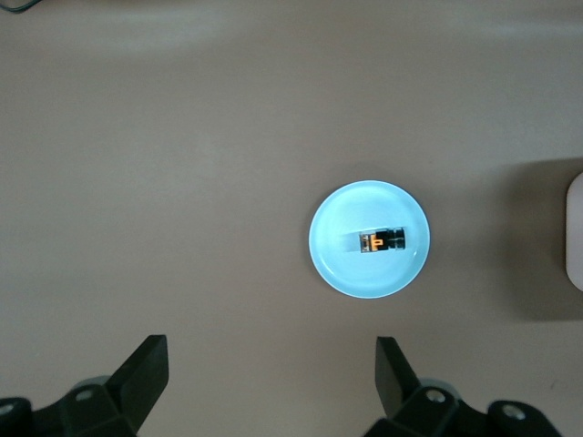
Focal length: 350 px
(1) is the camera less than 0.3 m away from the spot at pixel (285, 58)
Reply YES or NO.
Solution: NO
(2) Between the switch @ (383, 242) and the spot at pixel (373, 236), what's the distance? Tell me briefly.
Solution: Close to 0.017 m.
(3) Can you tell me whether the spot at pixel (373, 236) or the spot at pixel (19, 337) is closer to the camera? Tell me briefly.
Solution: It looks like the spot at pixel (373, 236) is nearer.
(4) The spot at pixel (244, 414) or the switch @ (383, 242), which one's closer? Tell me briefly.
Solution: Looks like the switch @ (383, 242).
